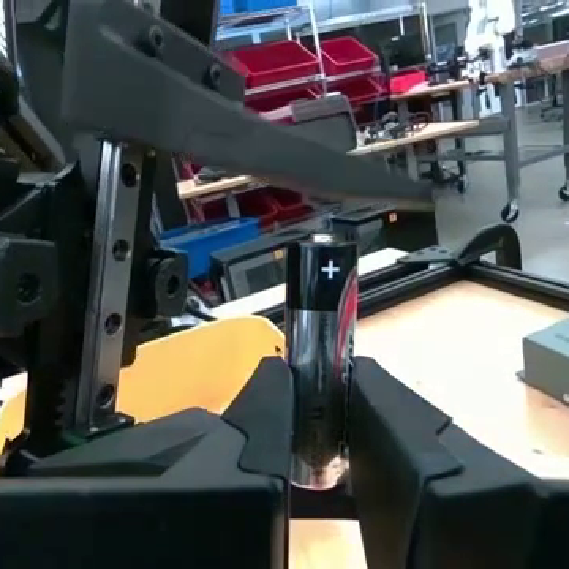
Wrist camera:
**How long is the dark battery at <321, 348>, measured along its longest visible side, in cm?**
Around 4.9 centimeters, longest side.

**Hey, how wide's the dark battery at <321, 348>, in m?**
About 0.012 meters across.

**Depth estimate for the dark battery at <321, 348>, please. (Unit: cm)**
9.7 centimeters or so.

